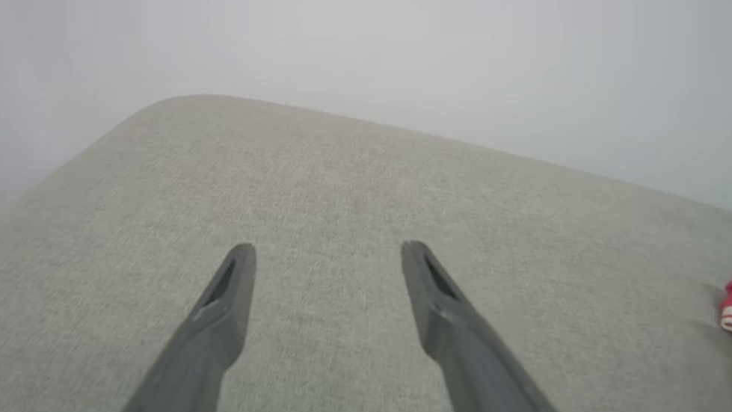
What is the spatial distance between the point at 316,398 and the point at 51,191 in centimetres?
24.0

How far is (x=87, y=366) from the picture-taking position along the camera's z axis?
15.8 centimetres

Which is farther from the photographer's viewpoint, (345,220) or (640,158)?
(640,158)

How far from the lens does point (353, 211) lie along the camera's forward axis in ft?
0.900

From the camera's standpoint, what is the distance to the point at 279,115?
38.2cm

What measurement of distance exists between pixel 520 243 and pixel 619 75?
400 mm

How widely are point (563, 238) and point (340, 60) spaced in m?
0.380

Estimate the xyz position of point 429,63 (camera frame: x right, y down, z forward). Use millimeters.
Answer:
(87, -203, 523)

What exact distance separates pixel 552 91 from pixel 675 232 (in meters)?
0.282

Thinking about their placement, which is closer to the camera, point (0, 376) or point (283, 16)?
point (0, 376)

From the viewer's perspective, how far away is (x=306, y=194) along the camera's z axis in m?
0.280

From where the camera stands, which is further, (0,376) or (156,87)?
(156,87)

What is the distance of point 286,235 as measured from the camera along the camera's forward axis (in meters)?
0.243

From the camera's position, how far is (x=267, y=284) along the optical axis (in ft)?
0.689

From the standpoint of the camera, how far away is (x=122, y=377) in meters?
0.158

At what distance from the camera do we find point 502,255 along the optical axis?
0.874 feet

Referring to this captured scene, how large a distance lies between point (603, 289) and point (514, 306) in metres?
0.074

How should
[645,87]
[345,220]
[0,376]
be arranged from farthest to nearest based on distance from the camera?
1. [645,87]
2. [345,220]
3. [0,376]

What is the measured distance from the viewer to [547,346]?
216mm

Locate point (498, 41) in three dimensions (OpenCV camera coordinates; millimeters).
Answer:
(176, -223, 503)

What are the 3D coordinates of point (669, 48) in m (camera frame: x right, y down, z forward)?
(0.404, -0.209, 0.503)

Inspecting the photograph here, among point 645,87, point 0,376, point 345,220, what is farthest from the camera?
point 645,87

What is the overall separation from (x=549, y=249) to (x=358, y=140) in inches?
7.53
